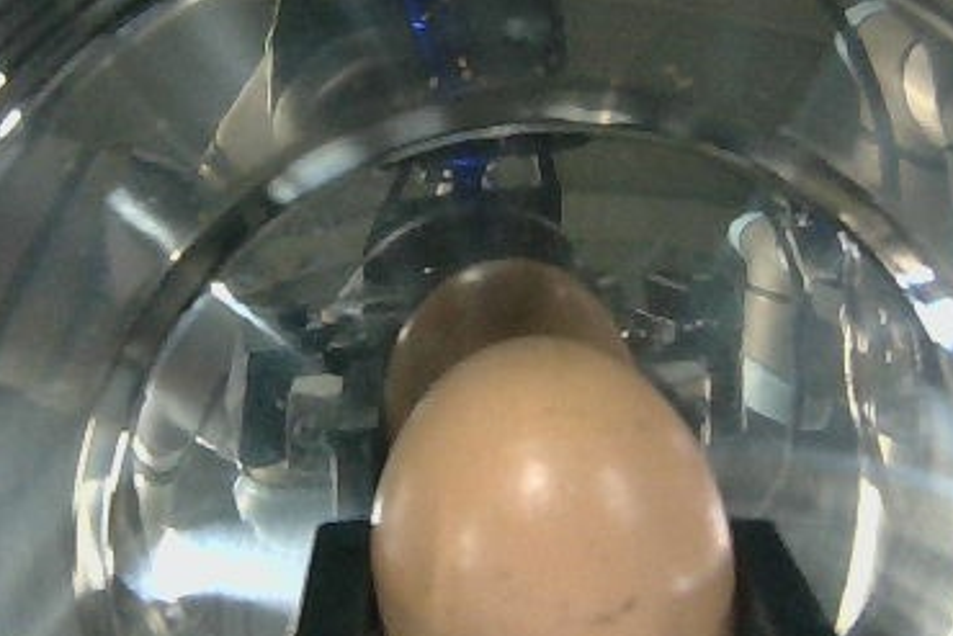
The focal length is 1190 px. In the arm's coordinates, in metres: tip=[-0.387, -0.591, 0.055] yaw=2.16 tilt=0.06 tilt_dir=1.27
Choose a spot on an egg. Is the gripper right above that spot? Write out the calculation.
Egg: at (547, 531)
Where the gripper would land: (544, 591)
Error right in the picture ≈ -0.002 m
Error up in the picture ≈ 0.023 m
Picture right, in the arm's axes = (cos(yaw), sin(yaw)) = (cos(2.16), sin(2.16)) = (-0.556, 0.831)
Picture up, in the arm's axes = (-sin(yaw), cos(yaw)) = (-0.831, -0.556)
Move = error right × picture right + error up × picture up = -0.002 × (-0.556, 0.831) + 0.023 × (-0.831, -0.556) = (-0.018, -0.014) m
New position = tip + move = (-0.387, -0.591) + (-0.018, -0.014) = (-0.405, -0.605) m
Length of the move = √((-0.018)² + (-0.014)²) = 0.023 m
Lined up (within 0.02 m)? 0.023 ≥ 0.02, so no
